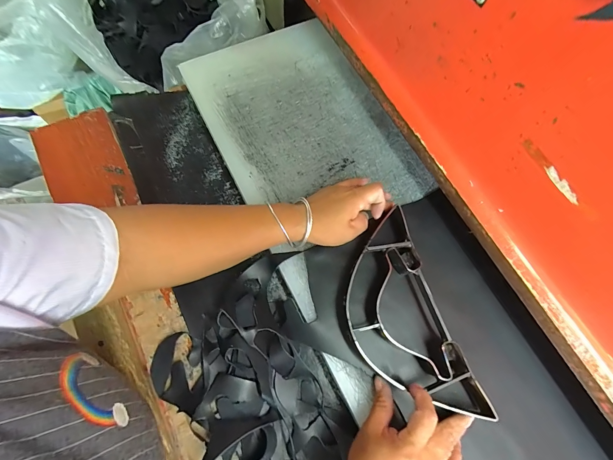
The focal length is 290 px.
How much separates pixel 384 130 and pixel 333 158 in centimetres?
10.2

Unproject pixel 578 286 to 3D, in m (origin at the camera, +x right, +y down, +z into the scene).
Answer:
(0.277, 0.057, 0.300)

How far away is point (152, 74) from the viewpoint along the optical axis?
639 mm

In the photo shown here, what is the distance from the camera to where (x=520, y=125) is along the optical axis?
0.289 meters

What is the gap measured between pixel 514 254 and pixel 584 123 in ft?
0.516

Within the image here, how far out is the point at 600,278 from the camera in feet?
0.919

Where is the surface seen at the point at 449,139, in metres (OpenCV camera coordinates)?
(0.177, -0.111, 0.363)

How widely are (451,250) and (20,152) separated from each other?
1.391m

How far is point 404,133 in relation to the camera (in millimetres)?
412

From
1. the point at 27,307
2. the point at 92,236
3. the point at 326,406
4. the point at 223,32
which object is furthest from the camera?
the point at 223,32

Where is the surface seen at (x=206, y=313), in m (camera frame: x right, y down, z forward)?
(-0.132, 0.111, 0.389)

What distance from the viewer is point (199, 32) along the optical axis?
49.6 cm

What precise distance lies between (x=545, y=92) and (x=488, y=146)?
7.9 cm

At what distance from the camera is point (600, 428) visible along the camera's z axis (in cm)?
44.7

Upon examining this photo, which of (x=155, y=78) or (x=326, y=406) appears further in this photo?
(x=155, y=78)

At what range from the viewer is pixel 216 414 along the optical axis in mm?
351

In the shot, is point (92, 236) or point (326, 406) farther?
point (326, 406)

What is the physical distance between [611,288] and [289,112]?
44.1 cm

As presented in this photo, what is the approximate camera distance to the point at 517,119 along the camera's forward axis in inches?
11.38

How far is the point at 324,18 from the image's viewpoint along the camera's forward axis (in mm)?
472

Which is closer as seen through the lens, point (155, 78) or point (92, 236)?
point (92, 236)

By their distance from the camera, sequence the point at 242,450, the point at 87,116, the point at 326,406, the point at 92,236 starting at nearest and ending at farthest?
the point at 92,236 → the point at 242,450 → the point at 326,406 → the point at 87,116

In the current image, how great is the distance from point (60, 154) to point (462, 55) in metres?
0.548
